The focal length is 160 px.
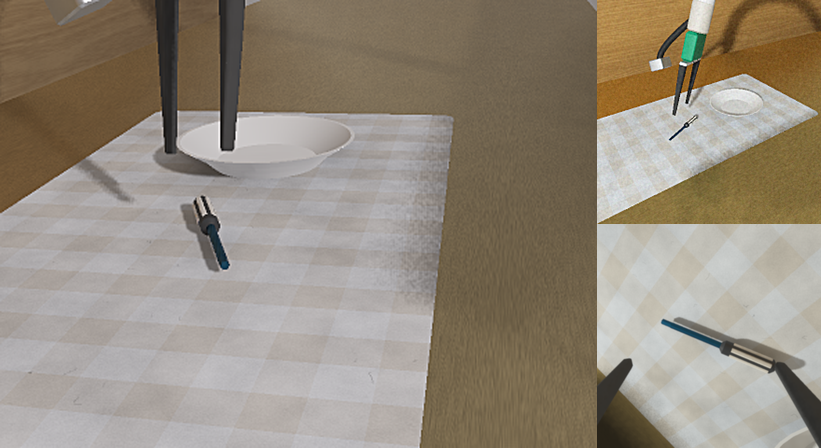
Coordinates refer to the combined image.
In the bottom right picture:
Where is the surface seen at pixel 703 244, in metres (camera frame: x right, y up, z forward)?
(-0.004, 0.074, 0.132)

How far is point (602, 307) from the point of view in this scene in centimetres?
17.1

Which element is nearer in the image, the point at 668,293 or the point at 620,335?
the point at 668,293

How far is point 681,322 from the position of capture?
6.11 inches

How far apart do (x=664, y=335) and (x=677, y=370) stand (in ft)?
0.130

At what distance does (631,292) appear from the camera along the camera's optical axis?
158 mm

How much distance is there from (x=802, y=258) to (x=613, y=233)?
162 millimetres

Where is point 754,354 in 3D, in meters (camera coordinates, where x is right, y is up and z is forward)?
(0.037, -0.016, 0.137)

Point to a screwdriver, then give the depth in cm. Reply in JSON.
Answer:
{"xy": [730, 349], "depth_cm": 13.8}

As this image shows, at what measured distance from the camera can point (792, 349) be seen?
14.0 centimetres

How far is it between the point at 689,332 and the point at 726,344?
0.112 ft

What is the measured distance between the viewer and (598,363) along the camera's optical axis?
196 mm

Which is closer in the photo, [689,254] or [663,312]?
[689,254]

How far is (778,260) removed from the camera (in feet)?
0.406

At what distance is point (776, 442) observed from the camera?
0.168m

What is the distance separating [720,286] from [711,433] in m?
0.159

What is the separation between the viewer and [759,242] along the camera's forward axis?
123 mm
